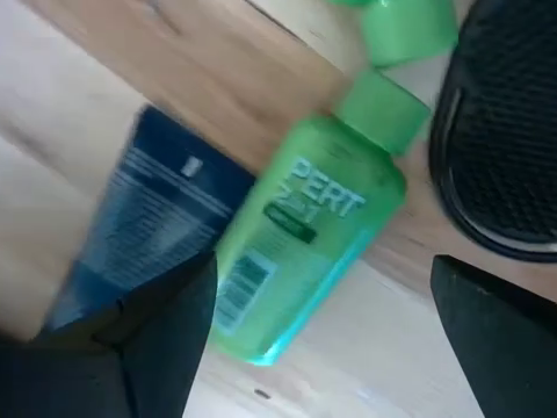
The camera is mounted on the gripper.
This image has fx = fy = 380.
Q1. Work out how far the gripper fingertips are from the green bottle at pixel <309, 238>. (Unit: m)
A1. 0.013 metres

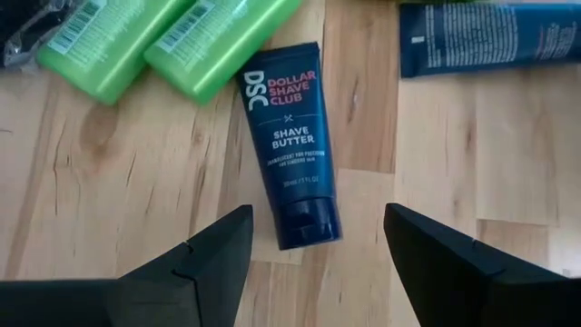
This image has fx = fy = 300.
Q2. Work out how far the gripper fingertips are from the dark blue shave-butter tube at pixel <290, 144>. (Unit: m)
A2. 0.036 metres

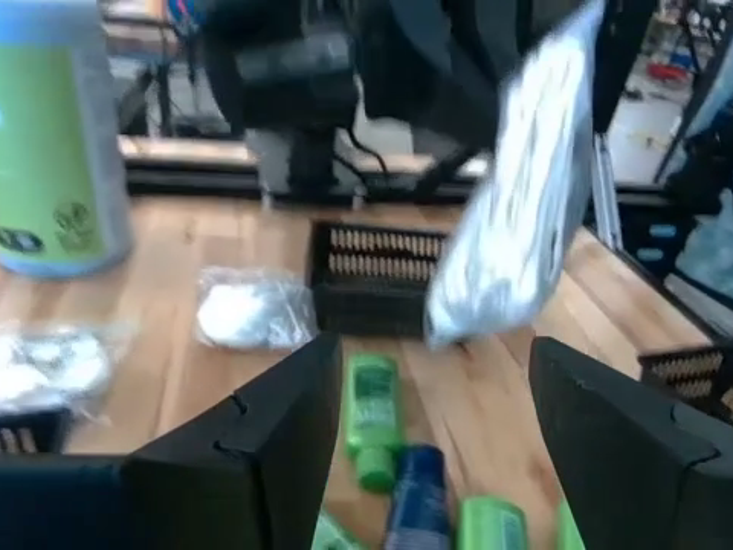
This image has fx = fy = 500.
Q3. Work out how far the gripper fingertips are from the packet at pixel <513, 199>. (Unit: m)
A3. 0.051 metres

